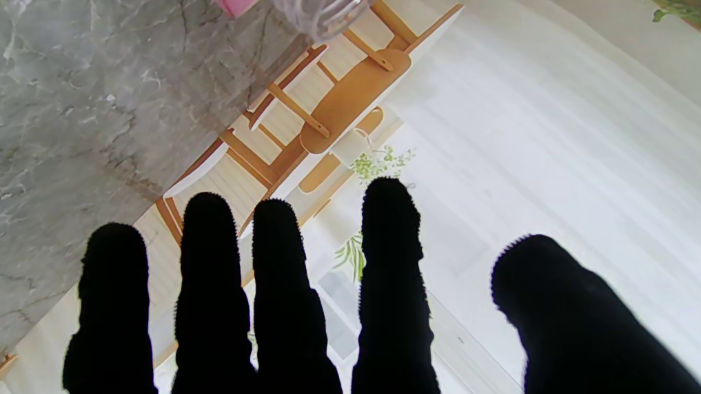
From the viewpoint of this photo, the surface at (x=216, y=169) is 0.541 metres away.
In this photo, of the surface at (x=662, y=166) and the surface at (x=22, y=233), the more distant one is the surface at (x=662, y=166).
Of the surface at (x=260, y=33) and the surface at (x=318, y=266), the shallower in depth is the surface at (x=260, y=33).
The Euclidean distance from the surface at (x=662, y=166) to the surface at (x=290, y=52) measures 0.447 metres.
As the crow flies, the surface at (x=318, y=266) to the surface at (x=54, y=67) is 0.353 metres.
The surface at (x=290, y=52) has a depth from the camera of 0.493 metres.
The distance between the lens and the surface at (x=54, y=67) is 0.209 metres.
